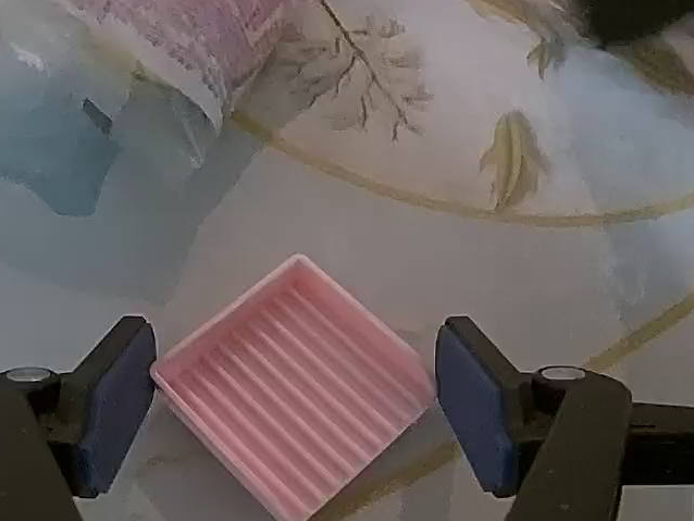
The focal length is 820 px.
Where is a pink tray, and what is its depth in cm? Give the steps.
Position in the image: (294, 380)
Edge pixels: (216, 456), (370, 313)
Apparent size = sqrt((370 - 216)^2 + (456 - 313)^2) = 210 px
Real size ≈ 4.0 cm
Distance from the camera = focal length * real size / apparent size = 820 * 4.0 / 210 = 15.6 cm
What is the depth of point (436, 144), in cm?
21.8
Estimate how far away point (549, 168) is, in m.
0.214
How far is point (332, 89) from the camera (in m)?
0.230
